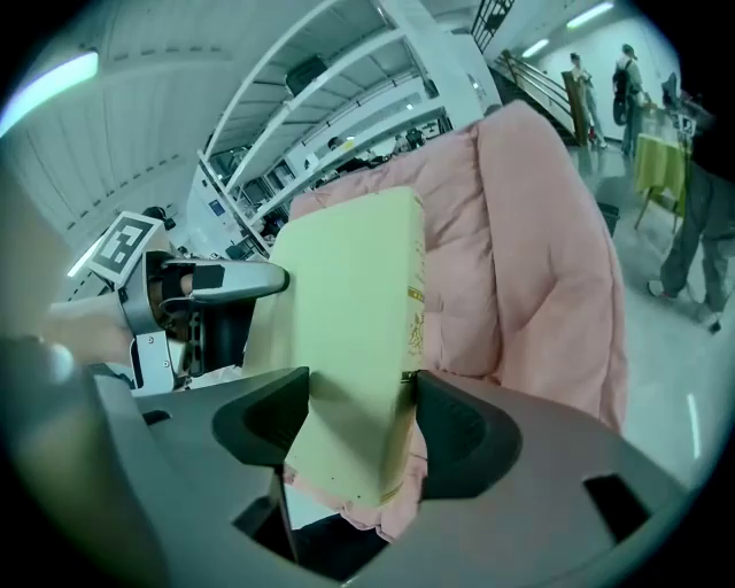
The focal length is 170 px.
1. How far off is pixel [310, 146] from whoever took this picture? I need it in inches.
about 211.3 inches
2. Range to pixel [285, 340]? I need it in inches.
about 4.5 inches
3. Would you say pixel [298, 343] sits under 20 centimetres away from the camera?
yes
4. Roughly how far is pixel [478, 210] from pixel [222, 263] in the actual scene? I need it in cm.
about 37.5 centimetres
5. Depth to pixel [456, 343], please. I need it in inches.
about 12.9 inches
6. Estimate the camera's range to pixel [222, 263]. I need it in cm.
about 11.3 centimetres
